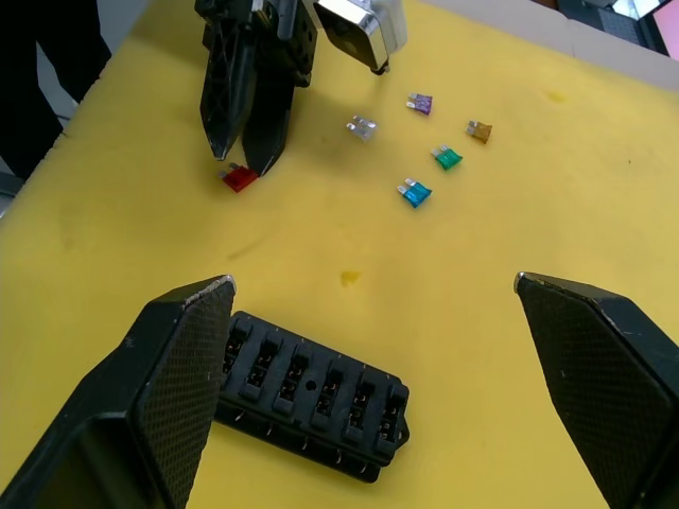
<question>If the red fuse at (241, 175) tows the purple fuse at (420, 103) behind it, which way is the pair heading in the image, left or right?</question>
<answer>Left</answer>
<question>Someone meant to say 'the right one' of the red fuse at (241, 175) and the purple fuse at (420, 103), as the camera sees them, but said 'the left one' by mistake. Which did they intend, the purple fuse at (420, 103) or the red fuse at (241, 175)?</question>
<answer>The purple fuse</answer>
